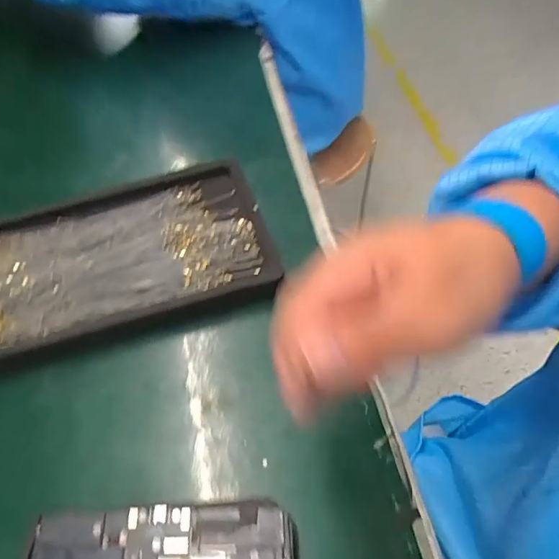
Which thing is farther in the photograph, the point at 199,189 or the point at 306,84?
the point at 306,84

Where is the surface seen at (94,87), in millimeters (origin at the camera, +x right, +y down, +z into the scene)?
(-309, -316, 753)

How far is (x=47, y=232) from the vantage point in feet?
1.326

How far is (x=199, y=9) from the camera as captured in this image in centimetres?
62.3

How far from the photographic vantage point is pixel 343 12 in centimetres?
116.2

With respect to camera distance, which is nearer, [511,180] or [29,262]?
[511,180]

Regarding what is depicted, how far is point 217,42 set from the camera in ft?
2.217

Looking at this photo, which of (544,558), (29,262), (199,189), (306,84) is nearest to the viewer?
(544,558)

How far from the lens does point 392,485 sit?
0.285m

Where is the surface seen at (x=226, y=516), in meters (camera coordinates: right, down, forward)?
(-0.031, 0.138, 0.249)

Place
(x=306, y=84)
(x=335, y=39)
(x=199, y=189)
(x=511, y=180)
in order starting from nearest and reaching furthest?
(x=511, y=180) < (x=199, y=189) < (x=306, y=84) < (x=335, y=39)

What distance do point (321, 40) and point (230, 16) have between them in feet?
1.952

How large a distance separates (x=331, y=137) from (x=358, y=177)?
0.370 feet

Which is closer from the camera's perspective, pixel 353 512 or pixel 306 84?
pixel 353 512

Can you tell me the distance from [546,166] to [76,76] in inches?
28.90

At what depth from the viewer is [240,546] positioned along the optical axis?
0.239 m

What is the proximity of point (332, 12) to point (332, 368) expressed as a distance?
1154 millimetres

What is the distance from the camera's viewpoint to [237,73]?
728 mm

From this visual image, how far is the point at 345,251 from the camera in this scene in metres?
0.185

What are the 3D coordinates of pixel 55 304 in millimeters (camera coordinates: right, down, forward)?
(-181, 20, 350)

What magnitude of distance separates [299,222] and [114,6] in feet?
1.435

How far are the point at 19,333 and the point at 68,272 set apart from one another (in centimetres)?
6.2

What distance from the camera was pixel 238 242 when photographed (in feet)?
1.295
